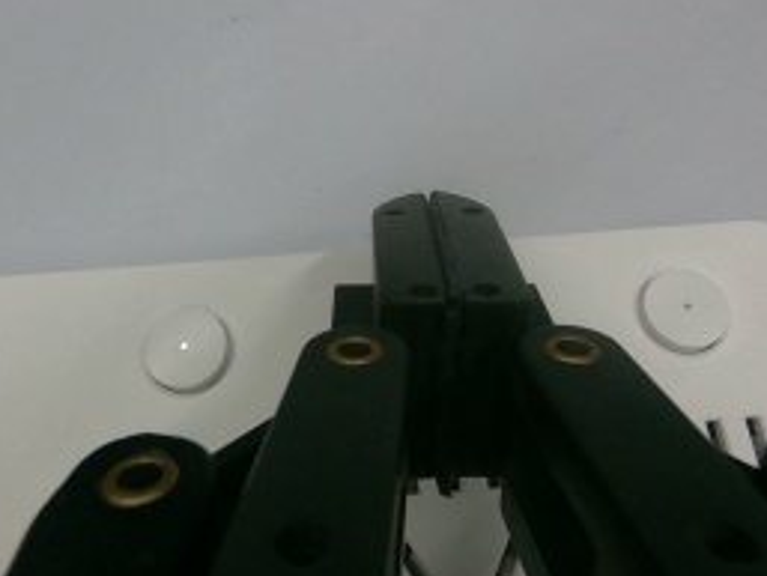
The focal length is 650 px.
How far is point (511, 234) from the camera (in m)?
0.153
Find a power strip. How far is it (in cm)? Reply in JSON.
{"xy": [49, 326], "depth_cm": 11.3}
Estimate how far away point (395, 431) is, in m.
0.059
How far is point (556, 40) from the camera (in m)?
0.176
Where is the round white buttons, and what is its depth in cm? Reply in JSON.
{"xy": [186, 350], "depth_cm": 10.9}
